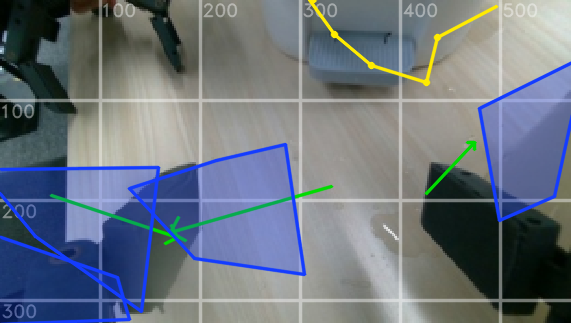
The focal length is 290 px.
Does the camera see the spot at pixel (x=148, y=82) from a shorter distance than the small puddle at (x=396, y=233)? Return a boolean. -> False
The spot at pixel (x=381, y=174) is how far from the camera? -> Around 7.1 inches
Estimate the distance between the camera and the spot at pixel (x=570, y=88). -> Around 7.9 inches
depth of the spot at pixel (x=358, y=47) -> Around 7.7 inches
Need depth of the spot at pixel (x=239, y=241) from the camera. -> Around 6.6 inches
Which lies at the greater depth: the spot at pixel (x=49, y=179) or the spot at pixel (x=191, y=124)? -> The spot at pixel (x=49, y=179)
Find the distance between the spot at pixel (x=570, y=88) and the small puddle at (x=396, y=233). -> Around 6.6 inches
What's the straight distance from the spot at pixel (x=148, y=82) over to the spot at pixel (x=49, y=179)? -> Around 6.2 inches
